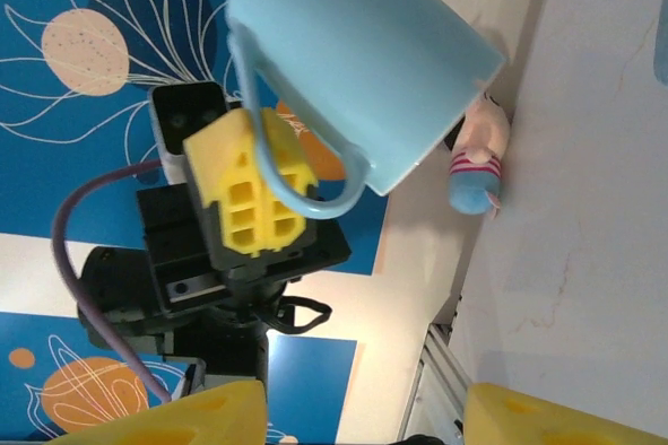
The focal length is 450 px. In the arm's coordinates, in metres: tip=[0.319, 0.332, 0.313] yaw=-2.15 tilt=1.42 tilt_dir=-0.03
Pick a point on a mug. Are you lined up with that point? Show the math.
Mug: at (362, 62)
Where the gripper would land, going straight down: right of the image
Error right in the image ≈ -0.010 m
Error up in the image ≈ 0.125 m
Image right, in the arm's axes = (cos(yaw), sin(yaw)) = (cos(-2.15), sin(-2.15)) = (-0.547, -0.837)
Image up, in the arm's axes = (-sin(yaw), cos(yaw)) = (0.837, -0.547)
Move = error right × image right + error up × image up = -0.010 × (-0.547, -0.837) + 0.125 × (0.837, -0.547) = (0.110, -0.060) m
Goal = tip + move = (0.319, 0.332) + (0.110, -0.060) = (0.429, 0.272) m
Distance to move = √(0.110² + (-0.060)²) = 0.125 m
Lined up (within 0.02 m)? 0.125 ≥ 0.02, so no
